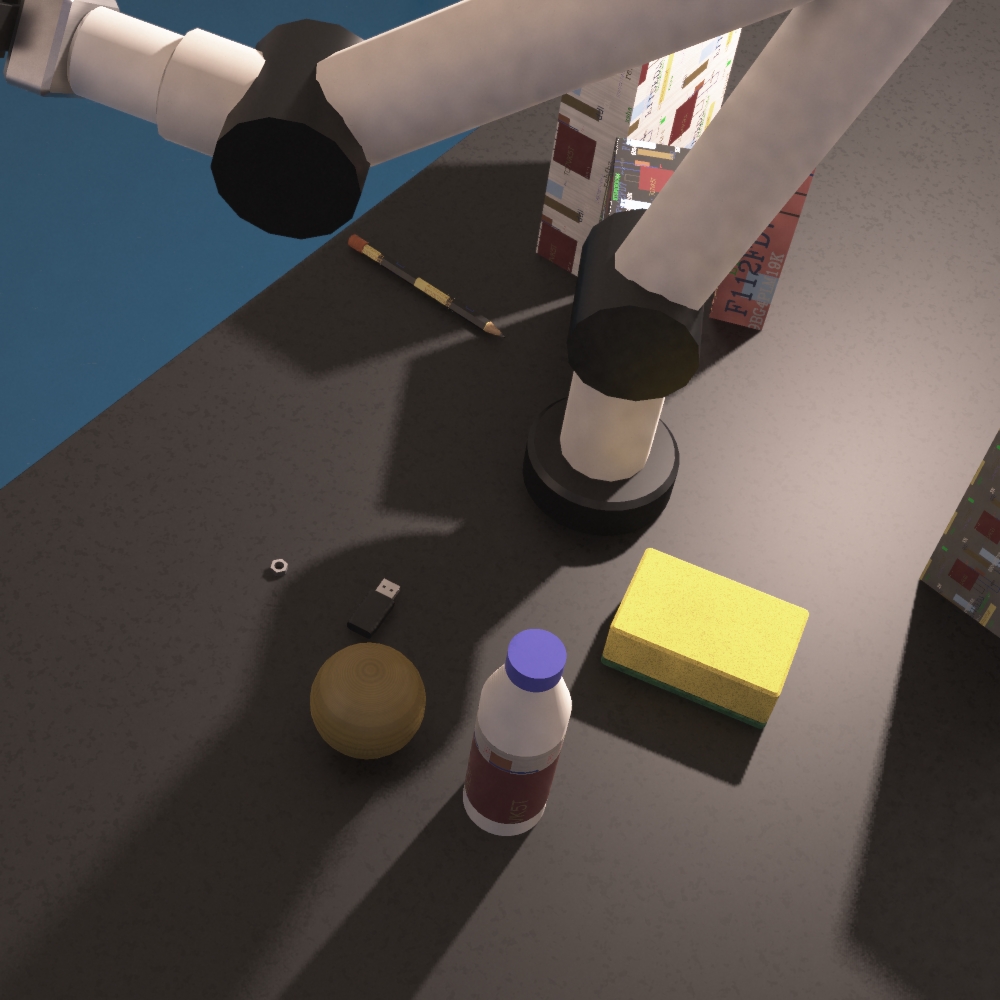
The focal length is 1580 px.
Between the pencil located at 423,285 and the ball located at 367,701, the distance is 395 mm.
Between the sponge located at 705,637 and the bottle located at 518,736, the one that lies farther from the camera is the sponge.
Seen from the camera, of the pencil located at 423,285 and the ball located at 367,701 the further one is the pencil.
